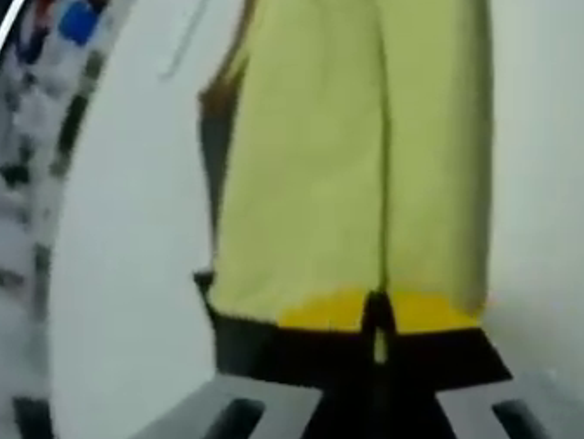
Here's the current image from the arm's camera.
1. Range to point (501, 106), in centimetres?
10.6 cm
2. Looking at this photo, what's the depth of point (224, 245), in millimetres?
180 mm
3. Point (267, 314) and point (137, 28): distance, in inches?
26.2 in
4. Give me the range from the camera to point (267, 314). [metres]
0.156 m
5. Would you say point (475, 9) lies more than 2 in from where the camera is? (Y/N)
Y
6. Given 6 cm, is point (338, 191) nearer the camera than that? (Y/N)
N
